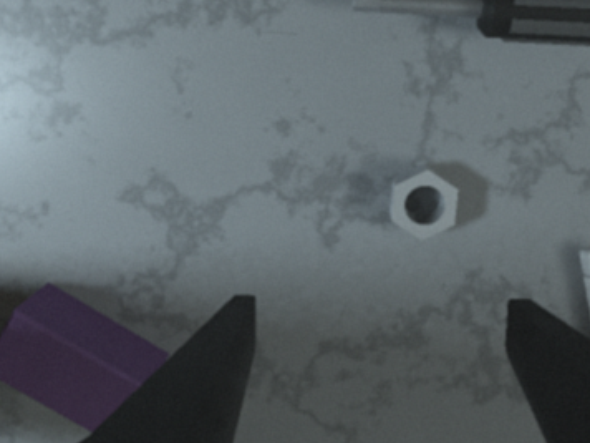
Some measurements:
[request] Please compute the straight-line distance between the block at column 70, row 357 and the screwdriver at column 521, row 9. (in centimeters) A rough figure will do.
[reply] Roughly 22 centimeters in a straight line.
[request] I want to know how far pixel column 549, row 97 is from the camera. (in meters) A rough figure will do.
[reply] 0.24 meters.
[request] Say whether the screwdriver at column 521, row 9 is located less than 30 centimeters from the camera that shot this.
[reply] Yes
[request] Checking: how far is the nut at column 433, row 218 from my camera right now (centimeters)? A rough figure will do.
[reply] About 25 centimeters.
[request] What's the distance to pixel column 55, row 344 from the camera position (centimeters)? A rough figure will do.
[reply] Pixel column 55, row 344 sits about 26 centimeters away.
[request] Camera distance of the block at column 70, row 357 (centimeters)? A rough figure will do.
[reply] Roughly 26 centimeters.
